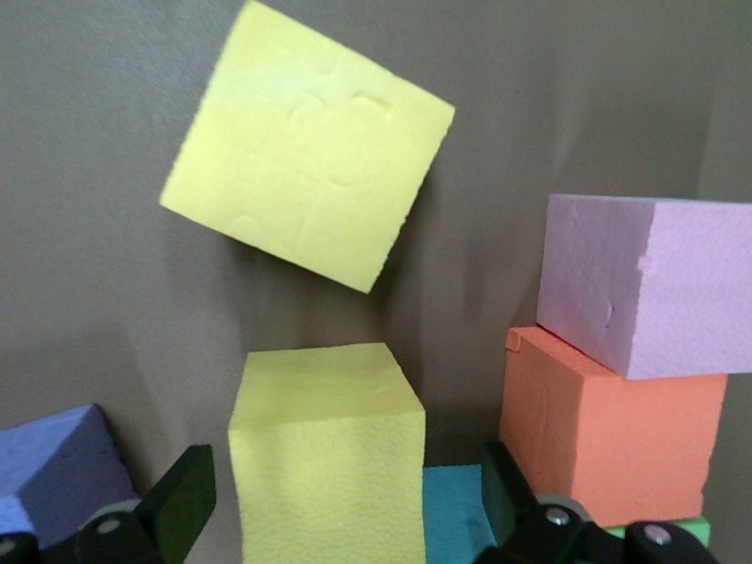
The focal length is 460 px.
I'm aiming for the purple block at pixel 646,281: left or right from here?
right
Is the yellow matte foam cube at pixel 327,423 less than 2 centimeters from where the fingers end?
nope
